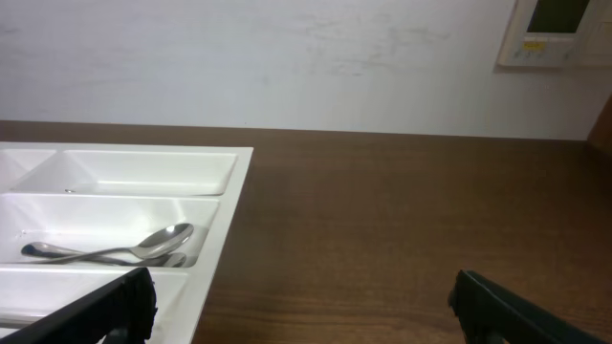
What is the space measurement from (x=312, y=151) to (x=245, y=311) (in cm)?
31.7

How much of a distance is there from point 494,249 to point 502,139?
351mm

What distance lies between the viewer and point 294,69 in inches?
22.32

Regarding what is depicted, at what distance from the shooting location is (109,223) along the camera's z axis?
0.350 m

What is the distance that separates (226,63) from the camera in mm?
566

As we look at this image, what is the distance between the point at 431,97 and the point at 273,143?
1.016ft

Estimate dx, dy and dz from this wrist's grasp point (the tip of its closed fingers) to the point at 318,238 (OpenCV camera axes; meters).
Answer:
(0.018, 0.042, 0.257)

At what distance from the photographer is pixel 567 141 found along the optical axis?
606 millimetres

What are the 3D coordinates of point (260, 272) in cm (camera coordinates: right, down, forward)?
(-4.2, 10.1, 30.7)

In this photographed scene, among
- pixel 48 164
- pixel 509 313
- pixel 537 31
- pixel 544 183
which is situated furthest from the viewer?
pixel 537 31

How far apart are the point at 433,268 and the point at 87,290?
0.318 metres

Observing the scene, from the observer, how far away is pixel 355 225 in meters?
0.373

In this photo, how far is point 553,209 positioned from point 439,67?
0.293 m

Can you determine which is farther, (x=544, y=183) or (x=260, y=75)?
(x=260, y=75)

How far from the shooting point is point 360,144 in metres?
0.567

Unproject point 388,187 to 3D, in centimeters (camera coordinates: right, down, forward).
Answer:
(12.2, 2.4, 44.4)

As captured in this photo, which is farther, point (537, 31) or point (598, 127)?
point (598, 127)

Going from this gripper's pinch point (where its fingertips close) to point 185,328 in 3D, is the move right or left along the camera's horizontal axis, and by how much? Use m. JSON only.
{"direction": "left", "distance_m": 0.082}

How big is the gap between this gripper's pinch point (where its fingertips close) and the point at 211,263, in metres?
0.194

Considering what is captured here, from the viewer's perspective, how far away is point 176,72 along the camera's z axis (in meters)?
0.575

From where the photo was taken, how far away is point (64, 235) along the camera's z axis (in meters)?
0.351

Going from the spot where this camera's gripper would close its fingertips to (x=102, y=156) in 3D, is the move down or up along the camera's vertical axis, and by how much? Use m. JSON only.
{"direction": "up", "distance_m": 0.055}

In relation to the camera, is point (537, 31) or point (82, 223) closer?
point (82, 223)

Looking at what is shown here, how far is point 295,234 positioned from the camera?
0.356m

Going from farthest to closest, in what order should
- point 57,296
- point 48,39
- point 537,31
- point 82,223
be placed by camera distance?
point 48,39 → point 537,31 → point 82,223 → point 57,296

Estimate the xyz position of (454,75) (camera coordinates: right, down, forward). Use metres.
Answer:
(0.276, -0.173, 0.562)

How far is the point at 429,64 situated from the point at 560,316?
426mm
